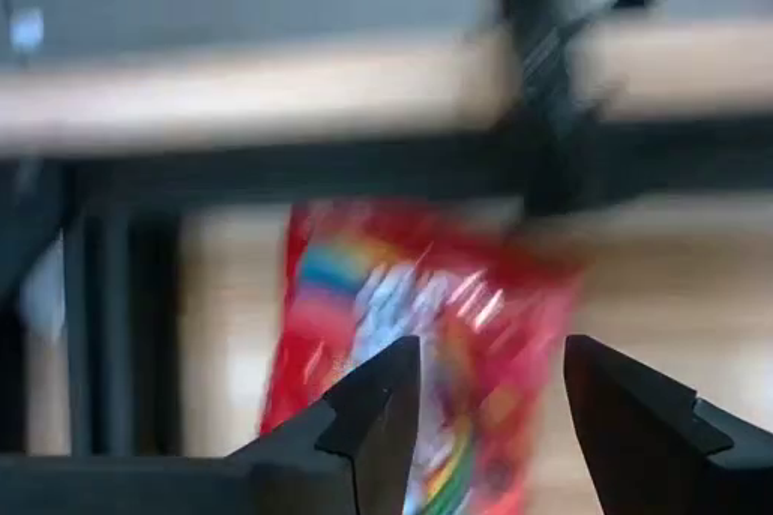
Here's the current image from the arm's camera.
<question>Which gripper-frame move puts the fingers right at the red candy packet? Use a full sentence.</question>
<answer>Getting the fingertips onto the red candy packet requires moving 2.7 centimetres left, 1.1 centimetres up and 2.6 centimetres forward.</answer>
